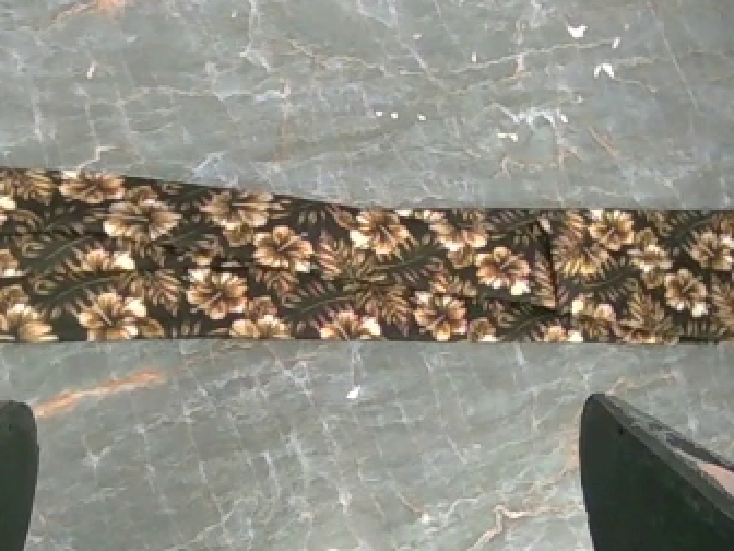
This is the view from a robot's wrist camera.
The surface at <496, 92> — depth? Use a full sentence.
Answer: The range from the camera to the surface at <496, 92> is 18.2 inches.
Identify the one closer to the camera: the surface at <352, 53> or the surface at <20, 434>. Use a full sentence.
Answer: Looking at the surface at <352, 53> and the surface at <20, 434>, what sits nearer the lens is the surface at <20, 434>.
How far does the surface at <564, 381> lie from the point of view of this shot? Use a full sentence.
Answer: Looking through the camera, the surface at <564, 381> is about 16.9 inches away.
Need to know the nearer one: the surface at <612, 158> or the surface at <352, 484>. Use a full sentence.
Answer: Looking at the surface at <612, 158> and the surface at <352, 484>, the camera sits closer to the surface at <352, 484>.
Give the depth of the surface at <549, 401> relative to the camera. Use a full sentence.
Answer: The picture puts the surface at <549, 401> at a depth of 16.7 inches.
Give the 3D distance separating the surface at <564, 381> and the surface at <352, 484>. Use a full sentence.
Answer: The straight-line distance between the surface at <564, 381> and the surface at <352, 484> is 4.4 inches.
